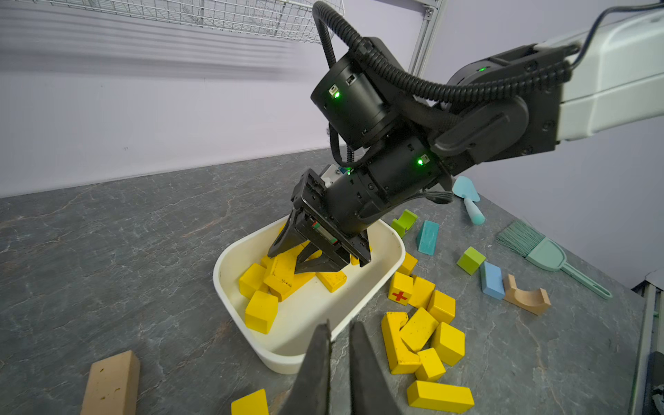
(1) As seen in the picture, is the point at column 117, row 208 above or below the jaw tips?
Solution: above
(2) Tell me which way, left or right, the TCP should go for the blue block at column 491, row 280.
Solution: right
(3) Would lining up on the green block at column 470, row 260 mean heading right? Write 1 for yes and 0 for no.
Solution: 1
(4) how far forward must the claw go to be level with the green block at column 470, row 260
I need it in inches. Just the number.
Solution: 10.3
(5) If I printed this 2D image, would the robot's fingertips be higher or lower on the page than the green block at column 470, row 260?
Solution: lower
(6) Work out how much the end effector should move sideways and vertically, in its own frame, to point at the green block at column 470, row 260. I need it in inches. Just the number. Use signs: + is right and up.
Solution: 9.4, -7.1
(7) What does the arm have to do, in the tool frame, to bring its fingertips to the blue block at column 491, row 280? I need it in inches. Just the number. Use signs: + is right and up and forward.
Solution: 10.5, -7.8, 9.3
